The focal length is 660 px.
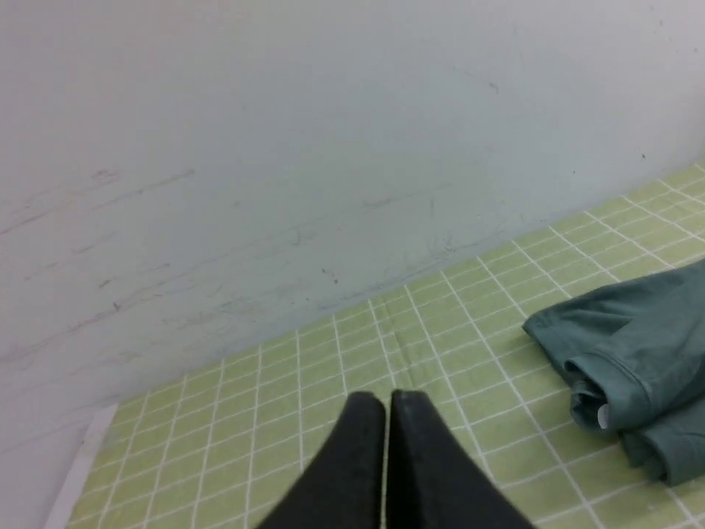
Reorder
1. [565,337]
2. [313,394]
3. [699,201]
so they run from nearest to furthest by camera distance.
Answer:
[565,337]
[313,394]
[699,201]

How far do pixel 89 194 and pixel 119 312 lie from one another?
141mm

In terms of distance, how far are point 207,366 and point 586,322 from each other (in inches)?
17.81

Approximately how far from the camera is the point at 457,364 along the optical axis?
0.607m

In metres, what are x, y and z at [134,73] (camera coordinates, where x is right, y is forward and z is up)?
(-0.214, 0.667, 0.189)

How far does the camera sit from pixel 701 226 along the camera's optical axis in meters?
0.678

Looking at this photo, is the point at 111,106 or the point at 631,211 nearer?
the point at 111,106

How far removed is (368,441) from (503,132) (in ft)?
2.356

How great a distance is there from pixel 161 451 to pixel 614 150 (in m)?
0.617

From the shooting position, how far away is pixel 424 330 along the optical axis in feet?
2.276

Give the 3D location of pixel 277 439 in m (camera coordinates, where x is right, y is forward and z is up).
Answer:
(-0.068, 0.605, -0.160)

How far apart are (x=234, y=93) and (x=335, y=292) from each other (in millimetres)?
260

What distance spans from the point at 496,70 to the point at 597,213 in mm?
219

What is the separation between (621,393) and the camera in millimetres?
417

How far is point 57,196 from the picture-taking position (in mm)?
701

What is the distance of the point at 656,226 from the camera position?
0.715 metres

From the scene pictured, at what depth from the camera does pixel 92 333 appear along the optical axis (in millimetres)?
768

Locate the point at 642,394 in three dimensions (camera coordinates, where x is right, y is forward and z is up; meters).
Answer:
(0.183, 0.412, -0.082)

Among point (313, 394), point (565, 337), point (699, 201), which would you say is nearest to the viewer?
point (565, 337)

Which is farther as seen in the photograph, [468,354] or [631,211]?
[631,211]

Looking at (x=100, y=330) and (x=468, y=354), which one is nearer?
(x=468, y=354)

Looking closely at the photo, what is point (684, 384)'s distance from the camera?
1.329 feet

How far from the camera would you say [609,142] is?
2.610 feet
